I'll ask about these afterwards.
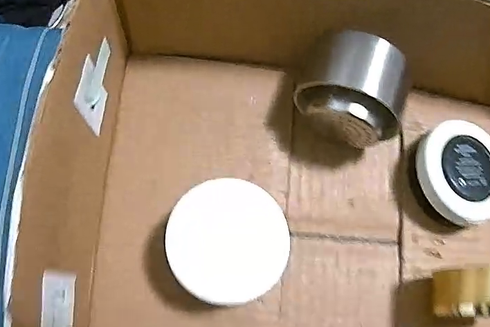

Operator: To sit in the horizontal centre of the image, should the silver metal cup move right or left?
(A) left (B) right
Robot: A
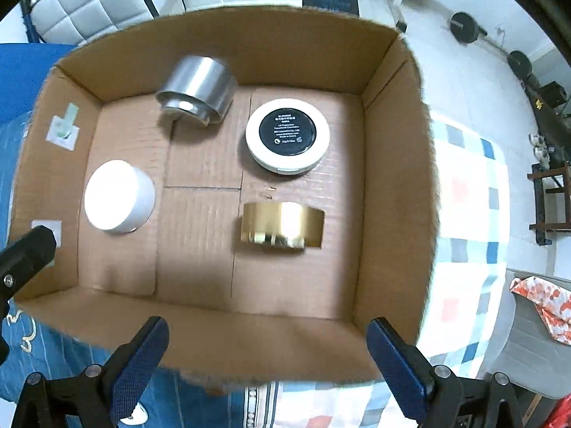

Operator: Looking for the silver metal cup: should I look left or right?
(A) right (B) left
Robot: B
